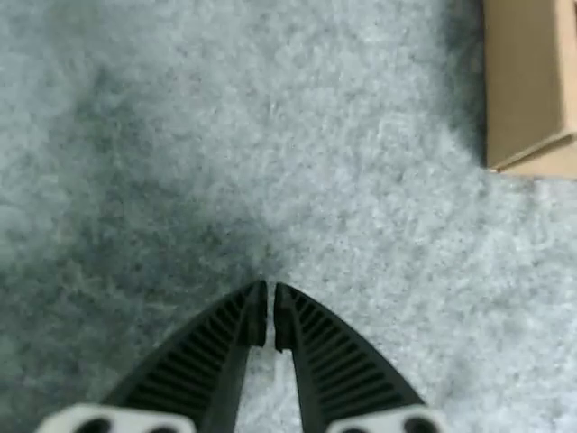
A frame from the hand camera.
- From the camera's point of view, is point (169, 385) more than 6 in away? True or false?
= False.
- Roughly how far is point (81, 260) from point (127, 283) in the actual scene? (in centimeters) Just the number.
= 1.6
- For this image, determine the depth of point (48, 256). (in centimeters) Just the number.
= 13.0
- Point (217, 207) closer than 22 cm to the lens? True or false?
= True.
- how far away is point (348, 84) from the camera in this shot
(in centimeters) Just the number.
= 14.2
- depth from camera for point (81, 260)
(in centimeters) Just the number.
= 13.0
